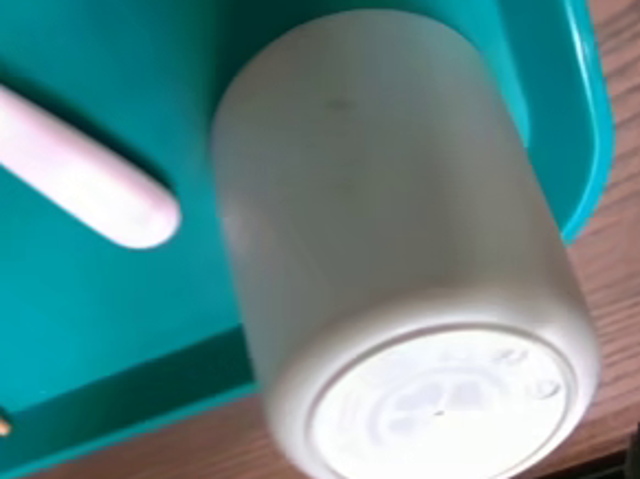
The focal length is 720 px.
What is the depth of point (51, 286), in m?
0.207
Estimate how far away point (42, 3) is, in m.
0.158
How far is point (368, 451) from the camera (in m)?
0.120
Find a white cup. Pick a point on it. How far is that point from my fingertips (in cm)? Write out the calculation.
Where the fingertips would meet: at (281, 445), depth ≈ 9.5 cm
White cup: at (425, 346), depth ≈ 10.7 cm
Ahead = object depth - fingertip depth = 10.7 - 9.5 = 1.2 cm
Right of the fingertips ≈ 2.2 cm
Down from the fingertips ≈ -1.1 cm
Total distance = √(ahead² + right² + down²) = √(1.2² + 2.2² + (-1.1)²) = 2.7 cm
